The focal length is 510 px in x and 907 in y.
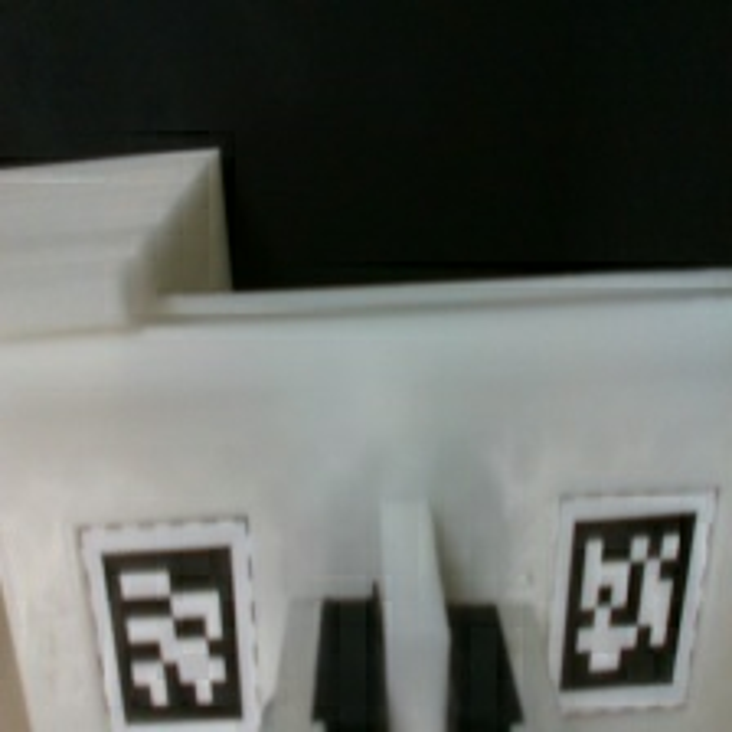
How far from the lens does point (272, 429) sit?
68 mm

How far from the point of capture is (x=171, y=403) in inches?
2.61

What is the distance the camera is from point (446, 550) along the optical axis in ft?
0.241

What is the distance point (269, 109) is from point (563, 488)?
8.3 cm

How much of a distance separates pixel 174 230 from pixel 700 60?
0.121m

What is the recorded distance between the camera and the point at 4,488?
68 millimetres

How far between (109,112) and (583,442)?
0.110 metres

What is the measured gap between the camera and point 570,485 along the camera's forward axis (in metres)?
0.072

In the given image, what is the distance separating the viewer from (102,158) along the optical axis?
12.2 centimetres

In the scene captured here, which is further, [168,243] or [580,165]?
[580,165]

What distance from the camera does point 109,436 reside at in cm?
6.7

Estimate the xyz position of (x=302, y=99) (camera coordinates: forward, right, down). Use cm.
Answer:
(12.1, -1.6, -3.4)

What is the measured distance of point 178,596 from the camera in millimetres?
73

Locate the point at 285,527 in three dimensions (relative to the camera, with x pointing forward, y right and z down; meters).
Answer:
(0.071, -0.012, 0.013)

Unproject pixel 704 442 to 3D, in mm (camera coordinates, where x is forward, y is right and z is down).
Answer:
(72, 46, 6)

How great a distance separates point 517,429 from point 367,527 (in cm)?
2.2

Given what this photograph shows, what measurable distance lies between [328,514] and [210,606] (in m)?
0.019

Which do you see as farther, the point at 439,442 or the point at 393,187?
the point at 393,187

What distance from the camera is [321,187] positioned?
0.126 metres
